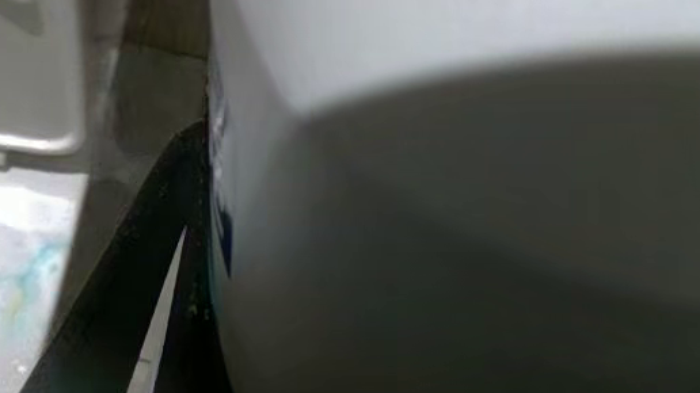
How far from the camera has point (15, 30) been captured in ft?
1.287

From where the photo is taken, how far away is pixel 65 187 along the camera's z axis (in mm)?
530

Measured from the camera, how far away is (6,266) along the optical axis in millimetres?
506

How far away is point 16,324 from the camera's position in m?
0.499

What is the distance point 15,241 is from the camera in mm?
511

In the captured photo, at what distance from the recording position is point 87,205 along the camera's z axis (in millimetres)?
534
